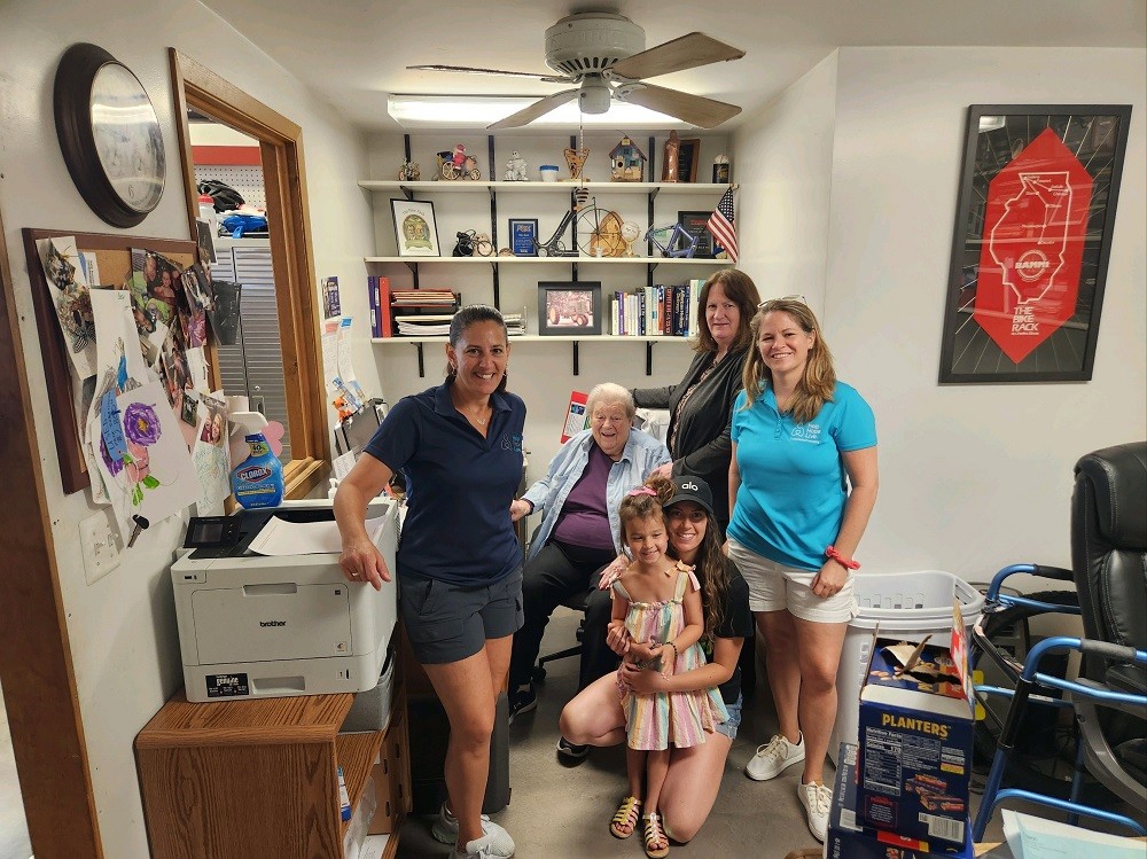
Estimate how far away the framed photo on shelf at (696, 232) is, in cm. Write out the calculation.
Endpoints: (695, 210), (695, 258)
Real size ≈ 26.2 cm
Size in the image = 258 - 210 = 48 px
Focal length ≈ 710 px
Distance = focal length * real size / size in the image = 710 * 26.2 / 48 = 387.5 cm
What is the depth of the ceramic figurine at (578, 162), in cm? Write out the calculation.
Endpoints: (577, 148), (577, 181)
Real size ≈ 17.0 cm
Size in the image = 181 - 148 = 33 px
Distance = focal length * real size / size in the image = 710 * 17.0 / 33 = 365.8 cm
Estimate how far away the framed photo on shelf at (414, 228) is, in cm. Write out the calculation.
Endpoints: (414, 200), (414, 257)
Real size ≈ 30.4 cm
Size in the image = 257 - 200 = 57 px
Distance = focal length * real size / size in the image = 710 * 30.4 / 57 = 378.7 cm
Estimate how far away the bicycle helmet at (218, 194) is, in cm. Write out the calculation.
Endpoints: (204, 180), (234, 210)
Real size ≈ 18.9 cm
Size in the image = sqrt((234 - 204)^2 + (210 - 180)^2) = 42 px
Distance = focal length * real size / size in the image = 710 * 18.9 / 42 = 319.5 cm
